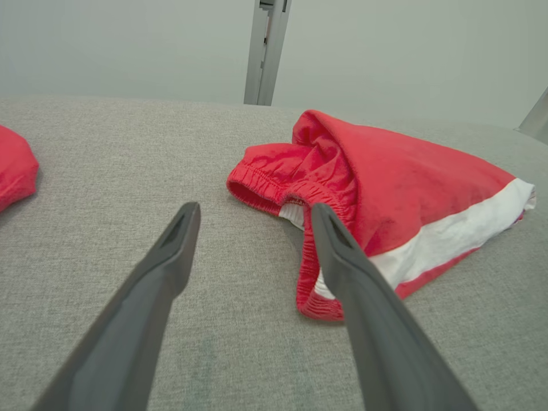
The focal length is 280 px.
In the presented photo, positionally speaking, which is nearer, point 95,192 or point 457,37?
point 95,192

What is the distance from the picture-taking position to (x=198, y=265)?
0.182m

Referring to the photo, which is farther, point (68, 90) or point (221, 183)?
point (68, 90)

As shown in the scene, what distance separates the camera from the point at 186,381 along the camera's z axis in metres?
0.138

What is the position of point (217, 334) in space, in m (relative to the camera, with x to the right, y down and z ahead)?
(-0.032, 0.073, 0.156)

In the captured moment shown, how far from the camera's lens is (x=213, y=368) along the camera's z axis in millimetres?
145

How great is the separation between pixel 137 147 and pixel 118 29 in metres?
0.438

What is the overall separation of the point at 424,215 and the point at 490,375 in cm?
10.3

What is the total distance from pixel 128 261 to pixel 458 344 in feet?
0.710

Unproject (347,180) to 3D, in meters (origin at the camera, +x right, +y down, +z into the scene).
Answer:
(0.048, -0.017, 0.189)

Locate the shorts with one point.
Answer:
(397, 182)

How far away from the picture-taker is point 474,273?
0.750 feet

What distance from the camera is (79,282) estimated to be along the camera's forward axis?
0.512 ft

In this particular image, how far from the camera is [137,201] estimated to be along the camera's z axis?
0.209 metres

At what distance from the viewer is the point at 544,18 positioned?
771mm

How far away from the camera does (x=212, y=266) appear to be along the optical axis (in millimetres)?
183

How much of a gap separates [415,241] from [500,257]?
0.129 metres

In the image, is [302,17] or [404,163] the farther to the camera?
[302,17]
